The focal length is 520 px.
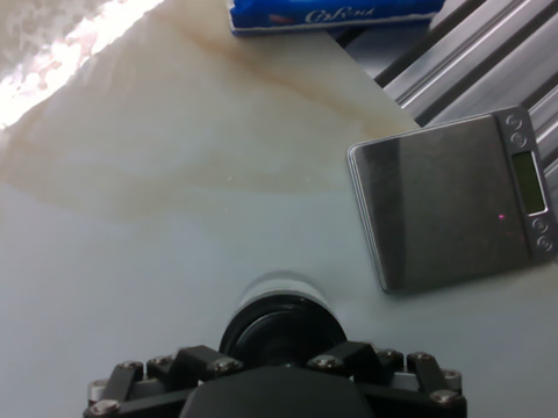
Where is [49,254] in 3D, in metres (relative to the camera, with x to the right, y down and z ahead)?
(-0.156, 0.031, 0.361)

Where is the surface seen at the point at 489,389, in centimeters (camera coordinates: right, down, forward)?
(14.4, 12.3, 35.9)

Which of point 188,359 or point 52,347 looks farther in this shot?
point 52,347

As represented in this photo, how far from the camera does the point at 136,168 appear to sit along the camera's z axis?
1.191 ft

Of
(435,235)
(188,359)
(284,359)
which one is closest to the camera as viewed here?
(188,359)

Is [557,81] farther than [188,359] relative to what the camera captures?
Yes

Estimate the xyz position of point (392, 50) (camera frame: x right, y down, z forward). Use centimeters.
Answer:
(8.0, -11.1, 36.8)

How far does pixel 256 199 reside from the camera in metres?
0.363

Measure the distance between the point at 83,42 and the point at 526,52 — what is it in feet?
1.015

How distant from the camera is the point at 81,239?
1.186 ft

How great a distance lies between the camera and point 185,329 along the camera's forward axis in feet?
1.181

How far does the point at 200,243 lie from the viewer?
36.2cm

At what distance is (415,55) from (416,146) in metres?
0.069

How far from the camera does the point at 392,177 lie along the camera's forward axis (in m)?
0.350

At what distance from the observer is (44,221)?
1.187ft

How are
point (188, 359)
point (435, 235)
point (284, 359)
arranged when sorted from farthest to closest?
point (435, 235)
point (284, 359)
point (188, 359)

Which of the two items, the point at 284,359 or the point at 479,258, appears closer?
the point at 284,359

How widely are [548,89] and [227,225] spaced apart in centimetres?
24.4

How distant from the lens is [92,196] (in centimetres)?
36.2

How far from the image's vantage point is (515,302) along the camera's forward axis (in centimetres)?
36.1

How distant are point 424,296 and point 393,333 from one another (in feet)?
0.110

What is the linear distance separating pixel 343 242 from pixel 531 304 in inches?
5.36

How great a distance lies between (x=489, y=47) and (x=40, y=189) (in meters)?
0.328
